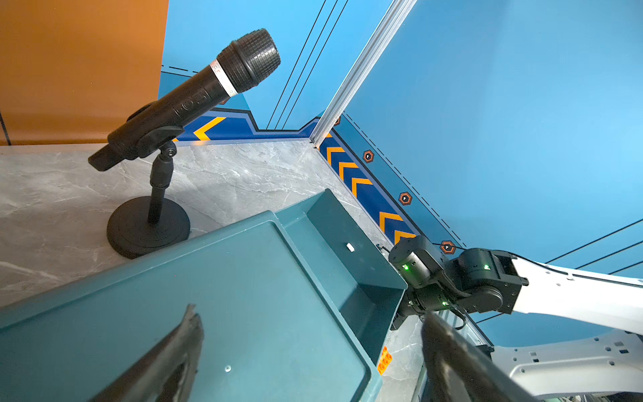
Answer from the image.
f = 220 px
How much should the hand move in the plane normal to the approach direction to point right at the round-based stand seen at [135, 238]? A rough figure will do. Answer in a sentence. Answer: The in-plane displacement from the gripper axis to the round-based stand seen at [135, 238] amounts to 28 centimetres left and 12 centimetres down.
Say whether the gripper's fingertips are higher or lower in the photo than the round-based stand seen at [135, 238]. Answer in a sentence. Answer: The gripper's fingertips are lower in the photo.
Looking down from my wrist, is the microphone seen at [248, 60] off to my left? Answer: yes
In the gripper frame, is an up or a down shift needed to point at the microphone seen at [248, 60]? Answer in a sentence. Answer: In the end effector's frame, the vertical direction toward the microphone seen at [248, 60] is up.
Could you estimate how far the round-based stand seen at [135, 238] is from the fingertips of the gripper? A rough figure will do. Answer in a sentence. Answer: Measured at the fingertips, my distance to the round-based stand seen at [135, 238] is 38 centimetres.
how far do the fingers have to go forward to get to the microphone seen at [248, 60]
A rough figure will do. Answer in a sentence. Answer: The forward distance from the fingertips along the gripper's pointing direction to the microphone seen at [248, 60] is 20 centimetres.
